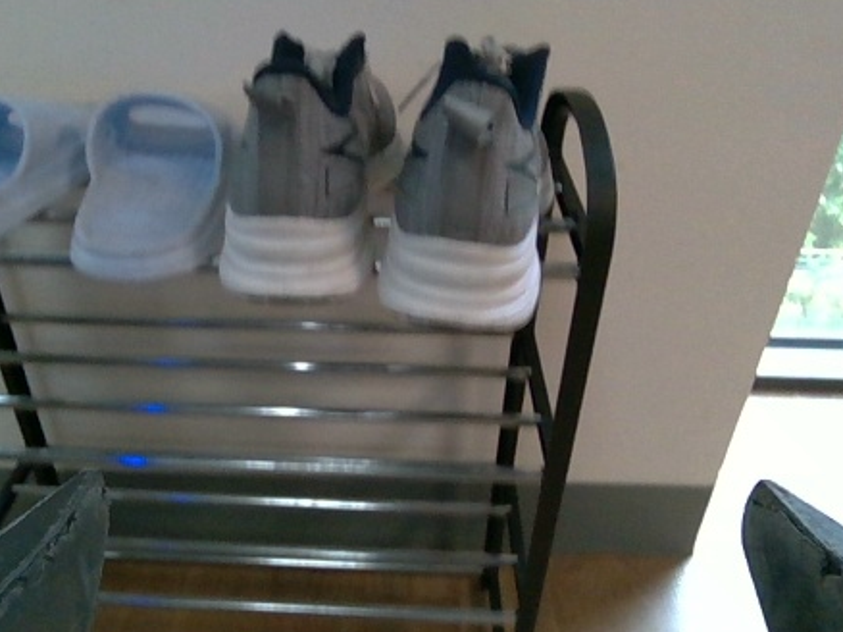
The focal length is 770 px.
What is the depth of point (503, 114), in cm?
35.6
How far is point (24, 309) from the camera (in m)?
0.659
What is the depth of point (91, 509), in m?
0.093
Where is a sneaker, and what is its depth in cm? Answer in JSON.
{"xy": [318, 124], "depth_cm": 37.4}
